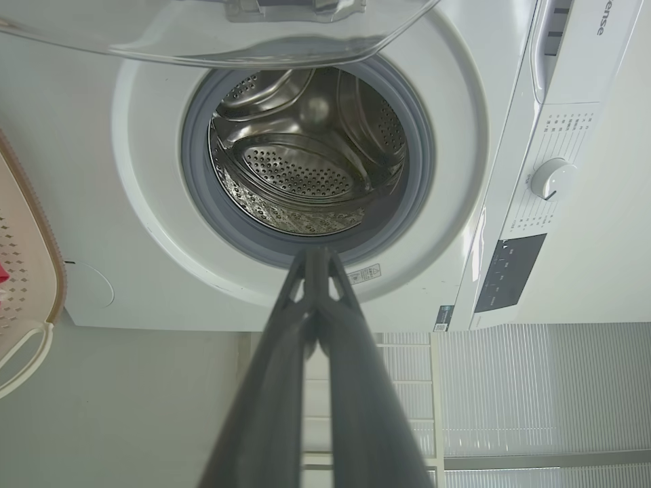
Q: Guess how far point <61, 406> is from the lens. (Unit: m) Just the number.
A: 0.628
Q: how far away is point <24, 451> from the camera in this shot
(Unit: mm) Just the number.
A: 544
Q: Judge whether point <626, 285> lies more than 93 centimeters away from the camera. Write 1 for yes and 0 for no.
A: 0
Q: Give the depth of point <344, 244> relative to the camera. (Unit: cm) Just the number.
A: 53.4
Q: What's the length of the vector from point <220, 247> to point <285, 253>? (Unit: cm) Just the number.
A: 10.1
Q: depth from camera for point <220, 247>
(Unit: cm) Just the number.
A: 52.5
